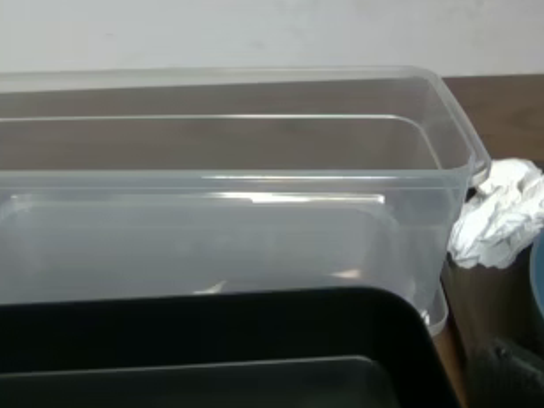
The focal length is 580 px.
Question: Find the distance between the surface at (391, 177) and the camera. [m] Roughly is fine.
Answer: 0.27 m

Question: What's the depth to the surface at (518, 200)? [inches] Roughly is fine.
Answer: 15 in

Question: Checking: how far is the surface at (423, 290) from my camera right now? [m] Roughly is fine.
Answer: 0.33 m

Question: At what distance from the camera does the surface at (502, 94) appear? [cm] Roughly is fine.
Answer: 59 cm

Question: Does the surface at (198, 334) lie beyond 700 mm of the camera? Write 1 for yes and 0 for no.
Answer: 0

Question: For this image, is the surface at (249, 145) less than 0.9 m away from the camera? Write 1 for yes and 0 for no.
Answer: 1

